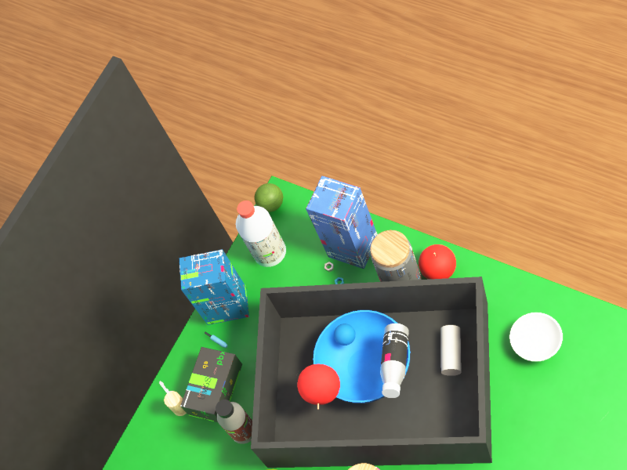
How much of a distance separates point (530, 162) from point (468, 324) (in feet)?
3.43

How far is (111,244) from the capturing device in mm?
2572

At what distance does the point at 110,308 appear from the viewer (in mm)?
2657

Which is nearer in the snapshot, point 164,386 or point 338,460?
point 338,460

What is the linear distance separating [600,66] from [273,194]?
126.7 centimetres

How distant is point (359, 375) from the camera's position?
226.0 cm

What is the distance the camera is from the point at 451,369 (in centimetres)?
219.7

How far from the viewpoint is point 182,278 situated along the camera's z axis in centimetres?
223.8

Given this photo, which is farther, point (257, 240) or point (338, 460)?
point (257, 240)

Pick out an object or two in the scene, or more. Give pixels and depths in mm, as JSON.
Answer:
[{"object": "cylinder", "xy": [174, 403], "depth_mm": 2262}, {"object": "box", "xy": [211, 383], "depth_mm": 2262}]

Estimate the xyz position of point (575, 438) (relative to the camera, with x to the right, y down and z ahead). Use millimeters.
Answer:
(451, 350, 2133)

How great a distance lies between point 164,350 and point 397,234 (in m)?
0.94

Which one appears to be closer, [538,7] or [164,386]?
[164,386]

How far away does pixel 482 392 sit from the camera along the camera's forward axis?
6.820ft

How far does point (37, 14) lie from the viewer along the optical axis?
378.8 centimetres

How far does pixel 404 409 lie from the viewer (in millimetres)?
2218

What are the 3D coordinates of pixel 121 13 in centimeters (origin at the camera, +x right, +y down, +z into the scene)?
(-57.4, -66.4, 371.9)

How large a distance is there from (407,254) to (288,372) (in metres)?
0.32
